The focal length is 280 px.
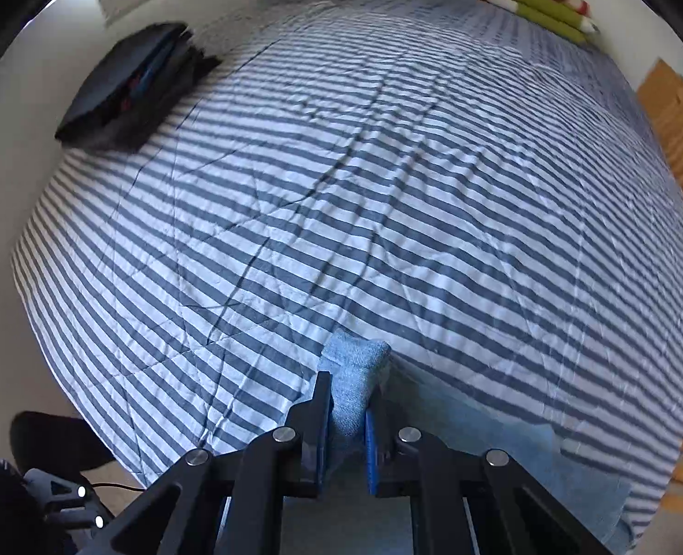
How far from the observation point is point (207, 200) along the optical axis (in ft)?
0.941

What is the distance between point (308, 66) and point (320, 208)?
0.288 m

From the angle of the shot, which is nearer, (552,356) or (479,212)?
(552,356)

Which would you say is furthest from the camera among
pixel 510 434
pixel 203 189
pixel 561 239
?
pixel 203 189

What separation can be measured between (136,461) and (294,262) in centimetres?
27.4

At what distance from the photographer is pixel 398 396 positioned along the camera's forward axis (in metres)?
0.202

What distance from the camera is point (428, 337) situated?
0.719 feet

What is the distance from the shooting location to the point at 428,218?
0.831ft

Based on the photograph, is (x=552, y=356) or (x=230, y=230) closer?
(x=552, y=356)

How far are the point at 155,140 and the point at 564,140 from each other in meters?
0.616

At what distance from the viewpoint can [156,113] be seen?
34.7 cm

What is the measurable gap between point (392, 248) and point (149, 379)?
0.271 m

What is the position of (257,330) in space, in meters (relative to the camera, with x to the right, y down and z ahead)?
(-0.072, 0.045, 0.235)

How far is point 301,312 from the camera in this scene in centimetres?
23.6

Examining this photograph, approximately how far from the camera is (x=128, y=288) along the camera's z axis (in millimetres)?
263

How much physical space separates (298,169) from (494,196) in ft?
0.677

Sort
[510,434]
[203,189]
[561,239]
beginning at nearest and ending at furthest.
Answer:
[510,434]
[561,239]
[203,189]

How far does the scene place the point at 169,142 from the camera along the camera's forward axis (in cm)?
33.4

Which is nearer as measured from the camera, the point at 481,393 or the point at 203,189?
the point at 481,393

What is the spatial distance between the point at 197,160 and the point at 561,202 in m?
0.446

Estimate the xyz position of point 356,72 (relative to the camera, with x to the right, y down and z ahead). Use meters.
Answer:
(0.020, -0.305, 0.342)

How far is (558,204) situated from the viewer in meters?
0.251

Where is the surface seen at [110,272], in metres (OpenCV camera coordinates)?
(-0.294, -0.015, 0.275)
